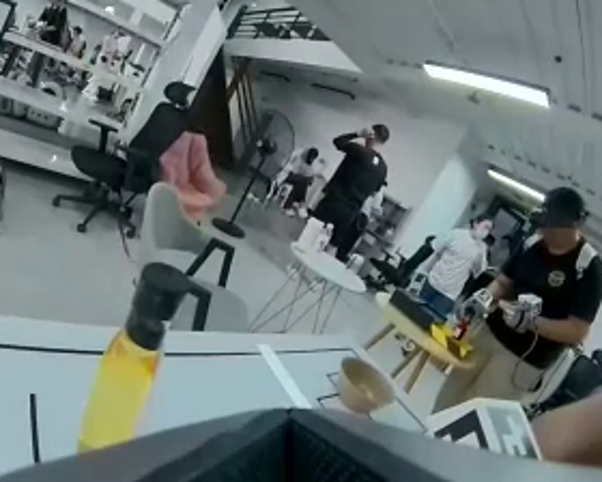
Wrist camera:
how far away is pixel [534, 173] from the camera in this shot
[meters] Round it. Roughly 4.27 m
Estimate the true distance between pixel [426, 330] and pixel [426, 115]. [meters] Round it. Roughly 4.06 m
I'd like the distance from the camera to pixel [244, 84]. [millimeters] Roughly 5873 mm
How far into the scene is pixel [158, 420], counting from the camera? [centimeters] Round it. Roughly 31 cm
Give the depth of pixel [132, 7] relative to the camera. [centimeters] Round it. Roughly 523 cm
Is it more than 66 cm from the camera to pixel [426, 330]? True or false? True
